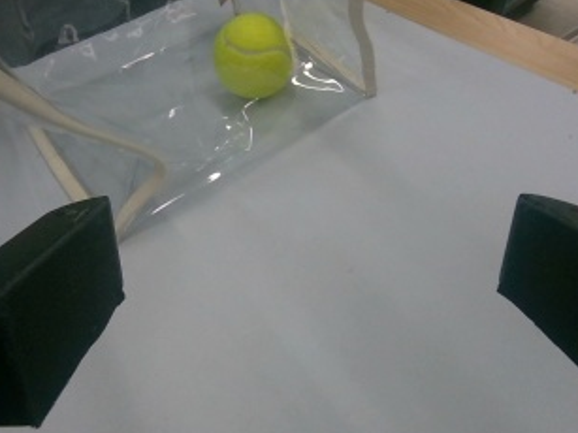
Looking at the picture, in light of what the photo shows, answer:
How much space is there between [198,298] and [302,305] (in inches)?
2.49

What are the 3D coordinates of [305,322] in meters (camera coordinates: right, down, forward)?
(0.010, 0.061, 0.234)

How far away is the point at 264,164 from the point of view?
0.31 meters

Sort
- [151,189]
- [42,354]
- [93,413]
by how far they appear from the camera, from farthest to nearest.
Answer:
[151,189] > [93,413] > [42,354]

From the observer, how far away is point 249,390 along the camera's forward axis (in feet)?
0.70

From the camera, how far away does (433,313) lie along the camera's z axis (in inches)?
9.10

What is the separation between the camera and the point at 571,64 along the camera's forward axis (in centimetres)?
38.3

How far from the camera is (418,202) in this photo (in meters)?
0.28

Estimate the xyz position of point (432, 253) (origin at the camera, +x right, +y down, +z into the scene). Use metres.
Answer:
(0.088, 0.023, 0.254)

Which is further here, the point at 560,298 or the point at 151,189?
the point at 151,189

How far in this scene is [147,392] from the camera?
0.22 m

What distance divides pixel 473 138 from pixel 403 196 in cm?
8.1

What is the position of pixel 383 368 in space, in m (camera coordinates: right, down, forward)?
(0.050, 0.080, 0.215)

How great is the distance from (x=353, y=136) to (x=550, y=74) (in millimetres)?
206

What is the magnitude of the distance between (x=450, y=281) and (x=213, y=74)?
0.28 metres

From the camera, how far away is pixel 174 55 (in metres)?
0.41

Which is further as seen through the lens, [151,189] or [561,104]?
[561,104]

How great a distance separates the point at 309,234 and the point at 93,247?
0.645ft

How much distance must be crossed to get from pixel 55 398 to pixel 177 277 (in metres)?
0.19

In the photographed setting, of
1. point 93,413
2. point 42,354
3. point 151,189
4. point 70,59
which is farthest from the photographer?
point 70,59

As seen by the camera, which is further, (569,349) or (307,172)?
(307,172)

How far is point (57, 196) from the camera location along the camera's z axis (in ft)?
1.01

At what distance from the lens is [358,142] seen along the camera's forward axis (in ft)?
1.04
